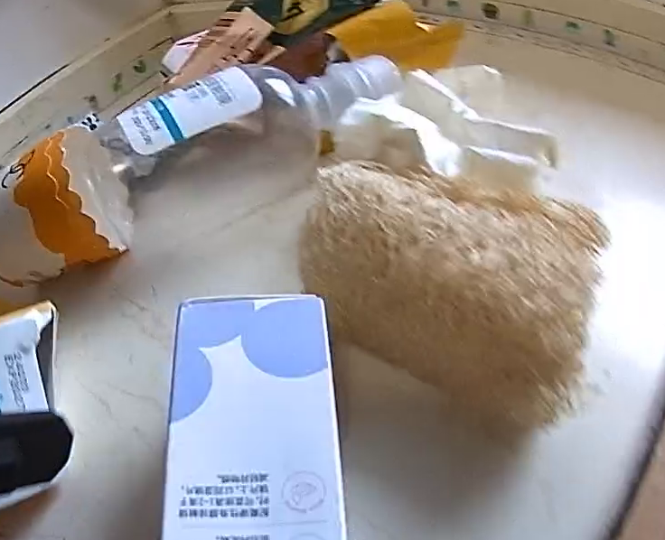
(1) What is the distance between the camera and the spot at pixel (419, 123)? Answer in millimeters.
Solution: 188 millimeters
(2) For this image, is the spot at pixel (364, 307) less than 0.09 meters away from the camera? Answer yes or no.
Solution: no
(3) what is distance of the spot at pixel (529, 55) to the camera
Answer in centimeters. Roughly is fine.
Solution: 30 centimeters
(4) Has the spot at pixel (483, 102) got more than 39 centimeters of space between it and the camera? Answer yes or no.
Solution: no
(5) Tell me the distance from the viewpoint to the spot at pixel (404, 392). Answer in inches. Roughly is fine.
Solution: 6 inches
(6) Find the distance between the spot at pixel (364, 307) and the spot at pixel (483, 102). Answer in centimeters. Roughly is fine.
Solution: 12 centimeters
